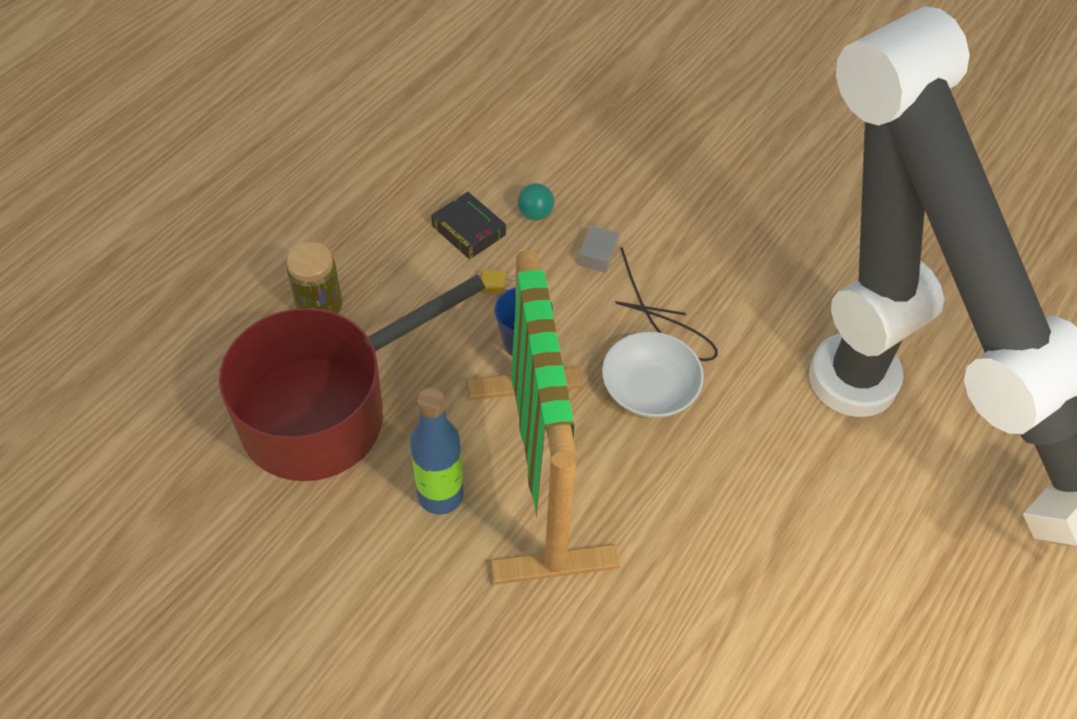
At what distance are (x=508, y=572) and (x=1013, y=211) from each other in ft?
3.274

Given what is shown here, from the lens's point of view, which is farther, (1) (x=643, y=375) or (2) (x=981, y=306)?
(1) (x=643, y=375)

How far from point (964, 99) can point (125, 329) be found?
140.1 cm

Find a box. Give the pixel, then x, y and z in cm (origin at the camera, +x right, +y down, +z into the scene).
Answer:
(469, 225), at (-10.4, -20.1, 171.3)

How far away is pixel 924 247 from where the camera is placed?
68.70 inches

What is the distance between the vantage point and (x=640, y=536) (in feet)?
4.791

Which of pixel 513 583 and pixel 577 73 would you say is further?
pixel 577 73

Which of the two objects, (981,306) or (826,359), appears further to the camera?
(826,359)

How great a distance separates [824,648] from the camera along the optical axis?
138.2cm

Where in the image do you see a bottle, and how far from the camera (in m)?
(436,456), 1.353 m

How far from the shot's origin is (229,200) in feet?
5.796

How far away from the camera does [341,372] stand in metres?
1.587

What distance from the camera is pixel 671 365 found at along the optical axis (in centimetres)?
160.1

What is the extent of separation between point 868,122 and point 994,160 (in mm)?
714

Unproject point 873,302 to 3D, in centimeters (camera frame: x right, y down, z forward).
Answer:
(41.2, -7.0, 140.2)

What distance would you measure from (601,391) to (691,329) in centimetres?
17.0

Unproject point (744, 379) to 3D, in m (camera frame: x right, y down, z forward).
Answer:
(0.288, 0.028, 1.600)

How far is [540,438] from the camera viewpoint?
1262 mm

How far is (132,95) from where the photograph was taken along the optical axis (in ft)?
6.209
